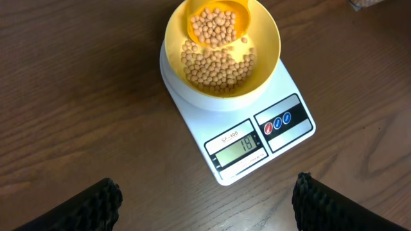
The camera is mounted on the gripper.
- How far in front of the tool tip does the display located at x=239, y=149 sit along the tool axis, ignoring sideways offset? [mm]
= 147
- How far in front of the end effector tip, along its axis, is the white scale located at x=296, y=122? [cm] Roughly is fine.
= 17
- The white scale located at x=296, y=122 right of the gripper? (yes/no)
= Yes
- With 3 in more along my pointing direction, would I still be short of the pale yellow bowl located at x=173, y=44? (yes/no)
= Yes
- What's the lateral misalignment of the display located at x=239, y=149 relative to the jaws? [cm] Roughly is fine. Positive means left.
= -4
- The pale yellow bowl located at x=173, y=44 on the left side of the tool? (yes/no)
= Yes
